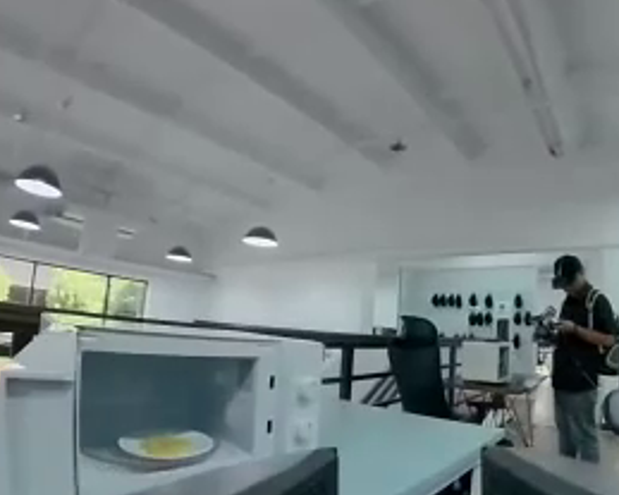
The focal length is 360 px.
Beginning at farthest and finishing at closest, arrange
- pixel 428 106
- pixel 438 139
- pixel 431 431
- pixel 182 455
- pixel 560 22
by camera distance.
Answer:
pixel 438 139 → pixel 428 106 → pixel 560 22 → pixel 431 431 → pixel 182 455

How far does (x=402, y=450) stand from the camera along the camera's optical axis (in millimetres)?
768

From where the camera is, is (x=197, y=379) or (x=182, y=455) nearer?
(x=182, y=455)

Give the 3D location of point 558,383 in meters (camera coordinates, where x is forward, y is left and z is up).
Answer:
(1.856, -1.573, -0.899)

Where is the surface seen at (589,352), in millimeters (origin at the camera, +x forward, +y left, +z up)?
(1725, -1705, -659)

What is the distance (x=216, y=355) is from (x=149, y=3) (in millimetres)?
3663

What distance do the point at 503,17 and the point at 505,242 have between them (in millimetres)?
2949

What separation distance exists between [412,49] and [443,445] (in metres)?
3.54

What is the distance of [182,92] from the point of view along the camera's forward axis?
430.1cm

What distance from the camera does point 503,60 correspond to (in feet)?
9.74

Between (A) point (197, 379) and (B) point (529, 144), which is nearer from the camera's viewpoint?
(A) point (197, 379)

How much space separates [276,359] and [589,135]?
4.85 metres

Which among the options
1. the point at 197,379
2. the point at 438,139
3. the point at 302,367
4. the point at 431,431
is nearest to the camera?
the point at 302,367

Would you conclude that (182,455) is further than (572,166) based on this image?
No

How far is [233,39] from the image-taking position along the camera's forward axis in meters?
3.57

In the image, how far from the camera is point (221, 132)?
4.90 m

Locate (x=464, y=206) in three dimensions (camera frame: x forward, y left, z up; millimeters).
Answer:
(4825, -2194, 618)

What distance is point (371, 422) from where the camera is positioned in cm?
104.3

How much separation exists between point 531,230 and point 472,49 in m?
2.48

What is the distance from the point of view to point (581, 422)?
5.491ft

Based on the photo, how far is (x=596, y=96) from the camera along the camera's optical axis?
289.1 cm

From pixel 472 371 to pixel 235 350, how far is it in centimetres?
204.0

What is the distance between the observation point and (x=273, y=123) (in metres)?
4.77
